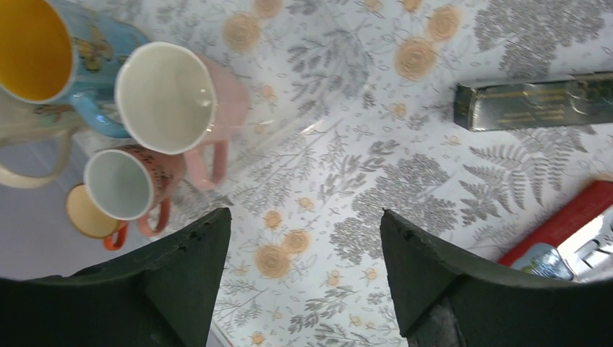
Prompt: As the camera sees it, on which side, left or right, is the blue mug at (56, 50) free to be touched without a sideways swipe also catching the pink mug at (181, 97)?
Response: left

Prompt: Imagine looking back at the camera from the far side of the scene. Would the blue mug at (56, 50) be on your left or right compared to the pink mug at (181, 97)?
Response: right

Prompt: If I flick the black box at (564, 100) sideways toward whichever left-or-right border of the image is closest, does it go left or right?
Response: right

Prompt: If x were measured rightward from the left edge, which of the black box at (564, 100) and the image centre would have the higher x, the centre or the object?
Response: the object

